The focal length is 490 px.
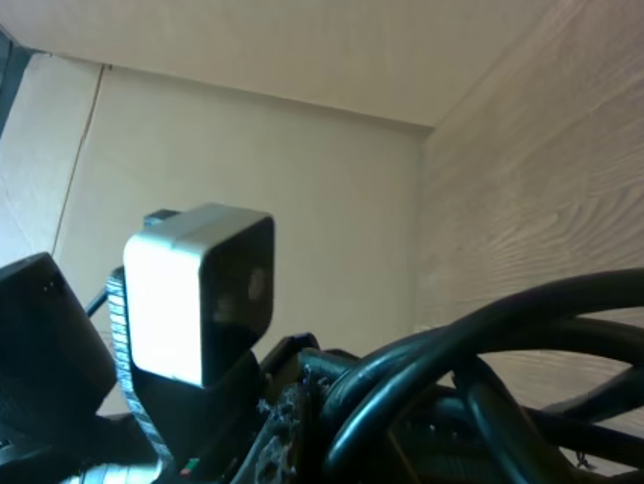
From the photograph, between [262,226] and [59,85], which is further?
[59,85]

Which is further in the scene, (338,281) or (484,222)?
(338,281)

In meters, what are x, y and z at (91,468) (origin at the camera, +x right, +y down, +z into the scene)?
(-0.084, 0.083, 0.185)

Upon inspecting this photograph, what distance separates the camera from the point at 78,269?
0.906m

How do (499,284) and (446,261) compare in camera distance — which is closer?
(499,284)

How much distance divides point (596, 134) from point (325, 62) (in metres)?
0.447

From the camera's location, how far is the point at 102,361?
0.194m

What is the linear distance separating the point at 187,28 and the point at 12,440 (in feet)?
2.253

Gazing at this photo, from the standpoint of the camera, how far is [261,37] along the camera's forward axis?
72.3cm

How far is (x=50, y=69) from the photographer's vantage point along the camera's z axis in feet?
3.189

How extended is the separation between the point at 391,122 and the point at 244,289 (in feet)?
3.053

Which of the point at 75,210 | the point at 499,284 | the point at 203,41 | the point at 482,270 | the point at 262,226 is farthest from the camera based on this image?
the point at 75,210

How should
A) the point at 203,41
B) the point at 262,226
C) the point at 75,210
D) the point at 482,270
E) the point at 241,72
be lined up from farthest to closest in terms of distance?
the point at 75,210
the point at 241,72
the point at 203,41
the point at 482,270
the point at 262,226

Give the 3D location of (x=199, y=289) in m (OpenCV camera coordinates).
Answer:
(-0.032, 0.012, 0.130)

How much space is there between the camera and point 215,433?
0.511 feet

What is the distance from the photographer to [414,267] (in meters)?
0.985

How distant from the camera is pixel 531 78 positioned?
1.923ft

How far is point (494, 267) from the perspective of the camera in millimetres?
631

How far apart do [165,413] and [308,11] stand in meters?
0.610

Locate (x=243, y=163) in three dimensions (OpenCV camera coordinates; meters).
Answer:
(-0.155, -0.156, 0.977)

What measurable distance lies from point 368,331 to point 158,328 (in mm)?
844

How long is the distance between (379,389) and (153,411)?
0.092 metres

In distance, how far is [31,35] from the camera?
819 mm
